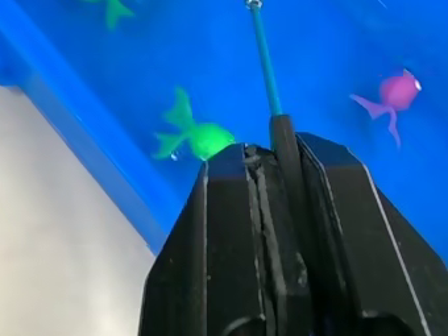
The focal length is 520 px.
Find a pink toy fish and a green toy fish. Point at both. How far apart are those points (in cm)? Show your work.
Pink toy fish: at (399, 90), depth ≈ 25.9 cm
Green toy fish: at (206, 139), depth ≈ 22.4 cm
Difference in the image plane ≈ 9.8 cm
Depth difference = 25.9 - 22.4 = 3.5 cm
Straight-line distance = √(difference in the image plane² + depth difference²) = √(9.8² + 3.5²) = 10.4 cm
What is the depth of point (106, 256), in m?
0.22
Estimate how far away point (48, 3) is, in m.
0.24
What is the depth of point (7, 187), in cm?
21.9
